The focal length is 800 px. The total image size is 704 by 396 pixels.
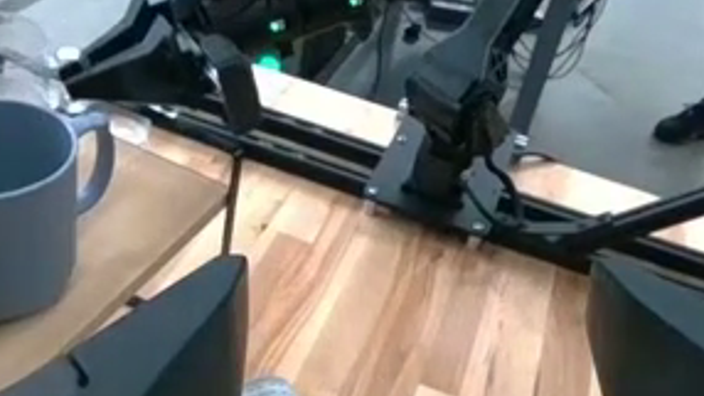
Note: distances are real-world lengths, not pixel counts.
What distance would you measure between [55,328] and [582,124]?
247.0 centimetres

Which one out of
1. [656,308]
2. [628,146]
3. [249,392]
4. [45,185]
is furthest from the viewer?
[628,146]

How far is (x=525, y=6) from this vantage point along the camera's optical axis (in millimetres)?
663

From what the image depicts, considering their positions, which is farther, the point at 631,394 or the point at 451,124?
the point at 451,124

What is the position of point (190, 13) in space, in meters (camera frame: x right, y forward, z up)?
(-0.091, 0.446, 0.104)

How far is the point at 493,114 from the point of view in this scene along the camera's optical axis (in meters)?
0.736

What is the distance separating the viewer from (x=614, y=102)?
2.848 meters

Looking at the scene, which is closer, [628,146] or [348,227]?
[348,227]

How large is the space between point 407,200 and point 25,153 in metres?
0.430

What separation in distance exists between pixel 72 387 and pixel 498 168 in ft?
2.443

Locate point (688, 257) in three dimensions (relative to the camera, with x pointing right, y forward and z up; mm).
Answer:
(338, 801, -59)

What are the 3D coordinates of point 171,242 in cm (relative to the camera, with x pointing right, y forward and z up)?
(-11.1, 49.5, -2.7)

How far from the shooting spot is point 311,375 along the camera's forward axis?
0.623 m

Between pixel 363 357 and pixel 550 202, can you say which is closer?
pixel 363 357

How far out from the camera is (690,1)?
386.3 centimetres

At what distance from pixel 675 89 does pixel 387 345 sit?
8.928ft

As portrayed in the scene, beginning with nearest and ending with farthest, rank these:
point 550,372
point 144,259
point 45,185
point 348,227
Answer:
point 45,185 < point 144,259 < point 550,372 < point 348,227

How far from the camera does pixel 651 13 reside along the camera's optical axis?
3670 mm

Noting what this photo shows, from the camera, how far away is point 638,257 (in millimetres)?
797

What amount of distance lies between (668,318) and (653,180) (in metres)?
2.562

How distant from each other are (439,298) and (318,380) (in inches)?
5.95

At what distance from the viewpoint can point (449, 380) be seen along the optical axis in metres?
0.643

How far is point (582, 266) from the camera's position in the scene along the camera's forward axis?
0.780 m
